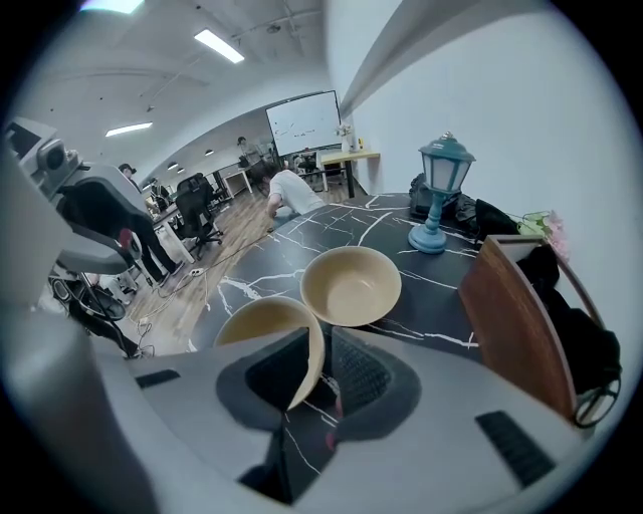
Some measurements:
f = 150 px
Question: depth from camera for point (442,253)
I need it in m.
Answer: 0.232 metres

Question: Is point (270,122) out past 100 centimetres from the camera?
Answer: Yes

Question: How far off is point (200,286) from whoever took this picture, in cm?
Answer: 134.1 centimetres

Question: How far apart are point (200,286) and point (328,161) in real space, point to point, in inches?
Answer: 73.1 inches

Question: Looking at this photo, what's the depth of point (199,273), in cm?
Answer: 151.2 centimetres

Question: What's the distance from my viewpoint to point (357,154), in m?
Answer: 1.406 metres

